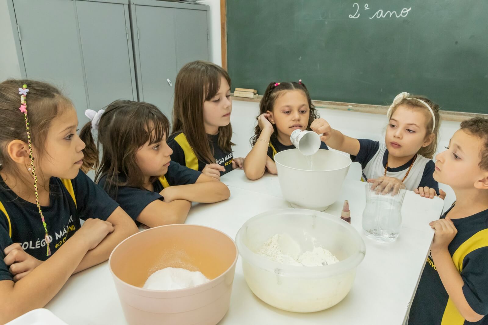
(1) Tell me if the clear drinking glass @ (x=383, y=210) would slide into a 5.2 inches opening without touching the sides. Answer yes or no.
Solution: Yes.
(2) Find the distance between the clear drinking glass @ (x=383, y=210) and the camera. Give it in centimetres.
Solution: 97.5 centimetres.
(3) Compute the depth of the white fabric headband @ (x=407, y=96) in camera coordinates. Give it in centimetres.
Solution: 143.9 centimetres.
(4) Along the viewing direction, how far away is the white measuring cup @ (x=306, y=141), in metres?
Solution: 1.231 metres.
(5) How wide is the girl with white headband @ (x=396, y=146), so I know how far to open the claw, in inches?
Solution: 11.4 inches.
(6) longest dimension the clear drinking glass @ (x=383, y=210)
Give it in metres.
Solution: 0.139 metres.
